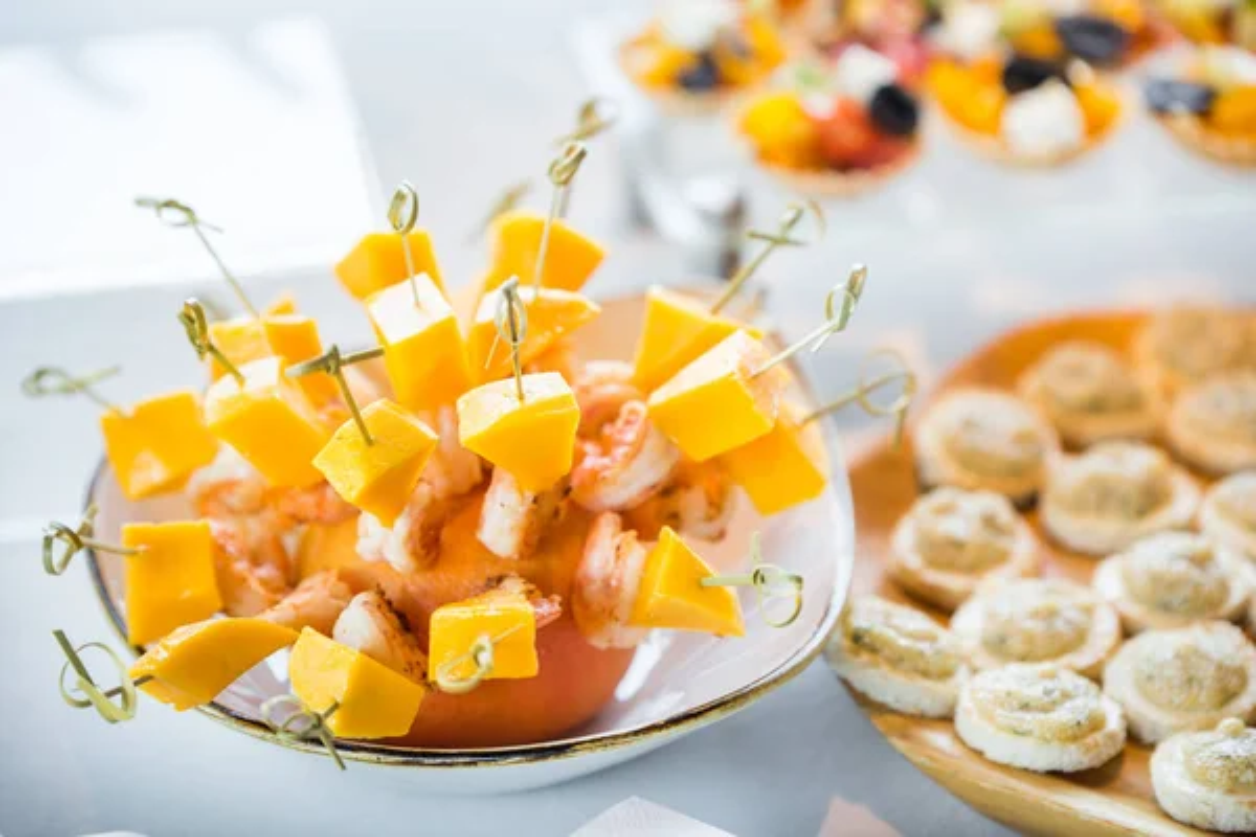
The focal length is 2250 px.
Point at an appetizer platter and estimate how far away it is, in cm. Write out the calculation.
Pixel: (465, 509)
Opposite edges: (45, 559), (905, 409)
Size in pixels = √((905 − 45)² + (559 − 409)²) = 873 px
Real size ≈ 20.3 cm
Distance = focal length × real size / size in pixels = 2250 × 20.3 / 873 = 52.3 cm
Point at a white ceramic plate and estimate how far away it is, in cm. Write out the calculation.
Pixel: (654, 674)
Opposite edges: (139, 649), (836, 618)
Size in pixels = √((836 − 139)² + (649 − 618)²) = 698 px
Real size ≈ 16.7 cm
Distance = focal length × real size / size in pixels = 2250 × 16.7 / 698 = 53.8 cm
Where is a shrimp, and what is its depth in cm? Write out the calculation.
Pixel: (425, 505)
Opposite edges: (388, 561), (457, 417)
Size in pixels = √((457 − 388)² + (561 − 417)²) = 160 px
Real size ≈ 3.7 cm
Distance = focal length × real size / size in pixels = 2250 × 3.7 / 160 = 52.0 cm
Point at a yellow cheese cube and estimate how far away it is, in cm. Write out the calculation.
Pixel: (208, 658)
Opposite edges: (132, 679), (289, 628)
Size in pixels = √((289 − 132)² + (679 − 628)²) = 165 px
Real size ≈ 3.7 cm
Distance = focal length × real size / size in pixels = 2250 × 3.7 / 165 = 50.5 cm
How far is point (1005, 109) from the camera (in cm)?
81.3
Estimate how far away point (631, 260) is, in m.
0.734
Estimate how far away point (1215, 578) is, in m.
0.608
